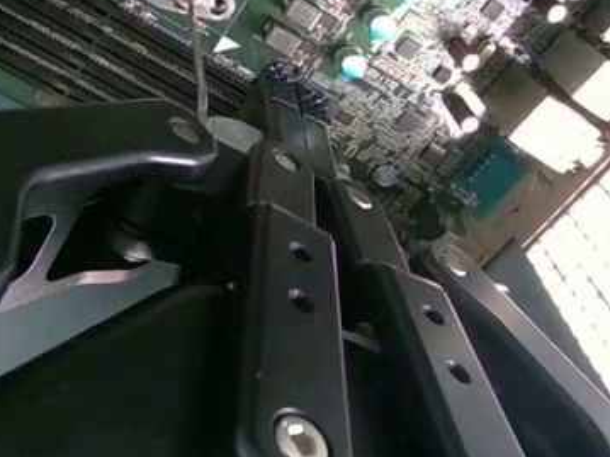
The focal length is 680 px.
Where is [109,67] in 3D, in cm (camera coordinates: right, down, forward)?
(-6.2, -5.1, 20.6)

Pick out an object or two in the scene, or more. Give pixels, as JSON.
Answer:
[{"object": "thin lever wire", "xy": [201, 62]}]

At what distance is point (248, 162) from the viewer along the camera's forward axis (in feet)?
0.39

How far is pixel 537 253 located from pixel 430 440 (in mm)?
151

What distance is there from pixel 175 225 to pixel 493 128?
0.15 m

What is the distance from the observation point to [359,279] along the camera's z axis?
10.4 cm

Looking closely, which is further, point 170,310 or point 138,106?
point 138,106

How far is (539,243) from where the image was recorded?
217 mm

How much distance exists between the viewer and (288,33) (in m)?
0.20

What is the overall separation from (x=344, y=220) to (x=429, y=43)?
118 millimetres

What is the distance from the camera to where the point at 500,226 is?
23.2cm

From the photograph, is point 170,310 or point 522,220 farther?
point 522,220

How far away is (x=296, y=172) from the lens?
0.12m

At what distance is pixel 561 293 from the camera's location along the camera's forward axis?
20.2 centimetres

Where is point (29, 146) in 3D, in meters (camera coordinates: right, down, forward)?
(-0.037, -0.011, 0.087)

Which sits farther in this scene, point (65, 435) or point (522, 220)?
point (522, 220)

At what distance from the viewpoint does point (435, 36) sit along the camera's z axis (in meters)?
0.21

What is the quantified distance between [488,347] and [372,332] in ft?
0.07
